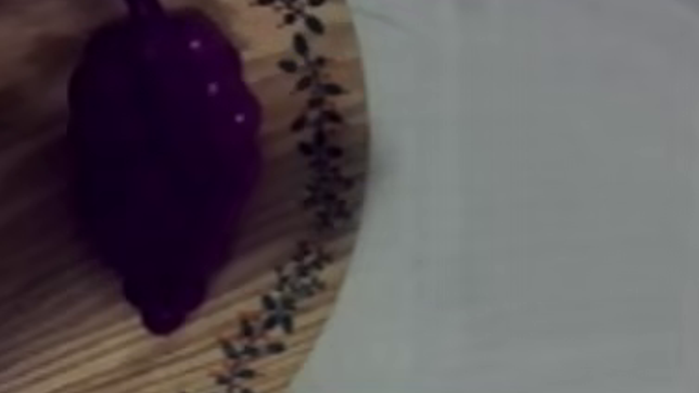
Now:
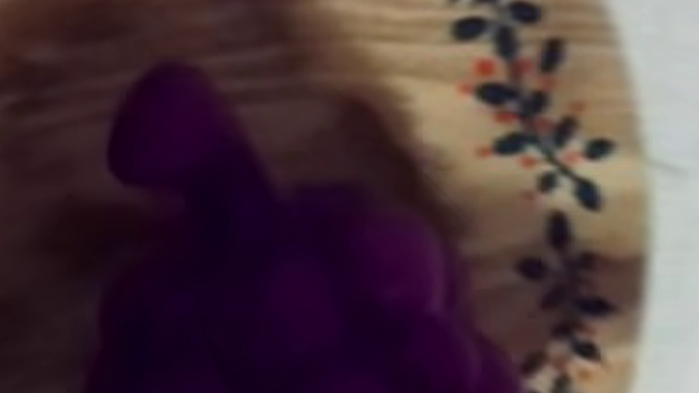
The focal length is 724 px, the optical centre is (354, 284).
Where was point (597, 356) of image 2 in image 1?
[337, 118]
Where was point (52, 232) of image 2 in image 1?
[35, 51]
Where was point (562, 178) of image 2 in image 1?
[298, 16]
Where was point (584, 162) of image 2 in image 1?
[310, 8]
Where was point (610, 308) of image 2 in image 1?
[340, 89]
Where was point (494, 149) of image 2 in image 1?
[258, 3]
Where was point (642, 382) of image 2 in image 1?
[379, 149]
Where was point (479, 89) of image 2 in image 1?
out of view
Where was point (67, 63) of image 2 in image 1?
out of view
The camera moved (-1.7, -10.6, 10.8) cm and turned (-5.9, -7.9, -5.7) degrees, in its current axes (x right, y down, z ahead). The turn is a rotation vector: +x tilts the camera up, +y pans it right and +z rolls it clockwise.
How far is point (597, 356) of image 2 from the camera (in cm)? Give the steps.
Match in image 1: (337, 118)
Lens distortion: too large to triangulate
Estimated depth ≈ 15.6 cm
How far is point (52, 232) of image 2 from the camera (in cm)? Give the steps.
Match in image 1: (35, 51)
Lens distortion: too large to triangulate
Estimated depth ≈ 12.3 cm
